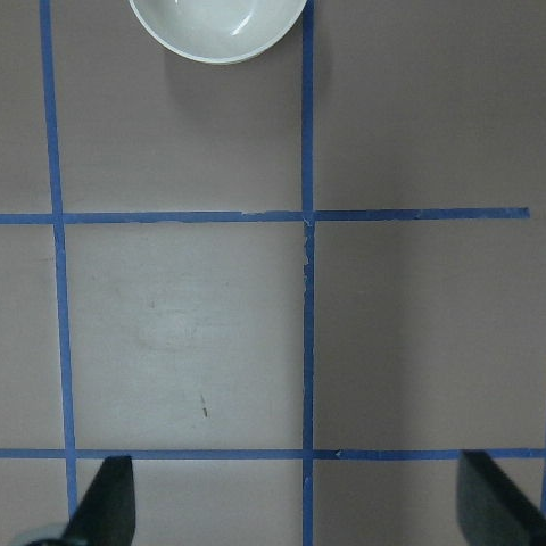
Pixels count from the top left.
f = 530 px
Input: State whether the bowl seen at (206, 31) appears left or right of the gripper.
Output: From what I can see, left.
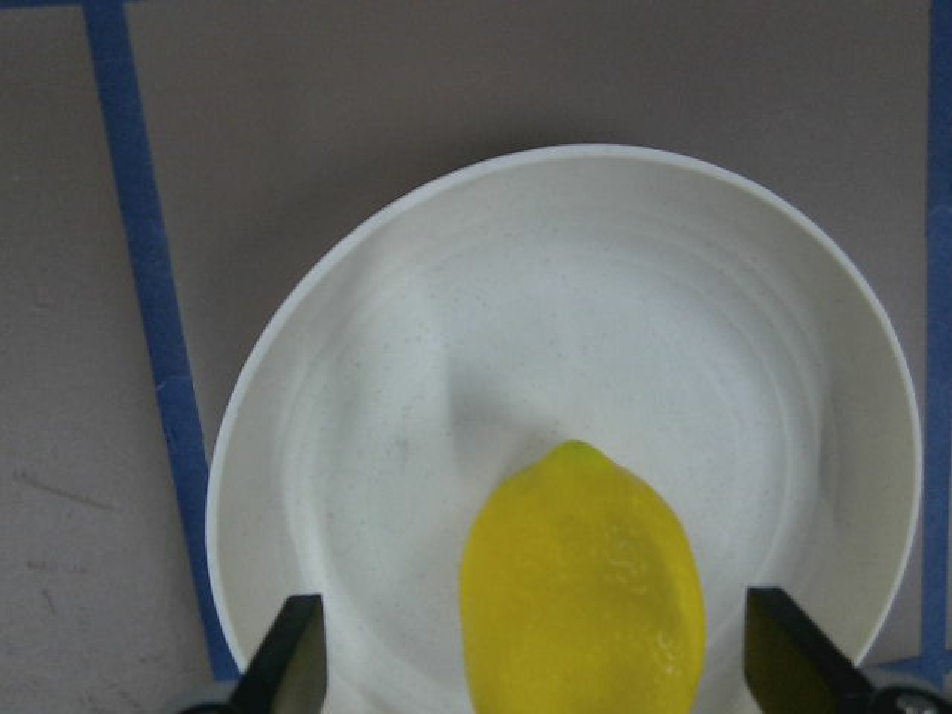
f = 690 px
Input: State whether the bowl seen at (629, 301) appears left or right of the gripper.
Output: From what I can see, right.
